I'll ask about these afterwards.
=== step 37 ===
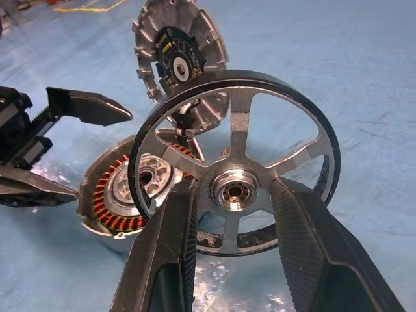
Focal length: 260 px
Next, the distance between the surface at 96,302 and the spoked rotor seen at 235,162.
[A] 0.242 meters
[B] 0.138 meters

B

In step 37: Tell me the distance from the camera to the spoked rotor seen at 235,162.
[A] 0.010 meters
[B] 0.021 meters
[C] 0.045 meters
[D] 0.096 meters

D

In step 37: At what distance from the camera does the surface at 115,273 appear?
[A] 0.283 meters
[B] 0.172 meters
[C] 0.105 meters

B

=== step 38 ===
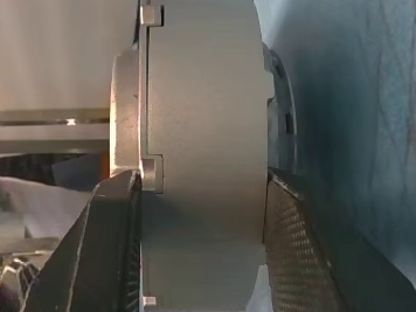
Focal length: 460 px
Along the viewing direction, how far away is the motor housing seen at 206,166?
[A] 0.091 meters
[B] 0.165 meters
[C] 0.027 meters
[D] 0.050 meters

A

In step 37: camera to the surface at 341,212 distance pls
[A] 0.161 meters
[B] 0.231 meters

A

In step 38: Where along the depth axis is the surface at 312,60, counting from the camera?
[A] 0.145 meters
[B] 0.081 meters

A

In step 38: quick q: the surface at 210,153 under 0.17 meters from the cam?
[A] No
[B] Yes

B

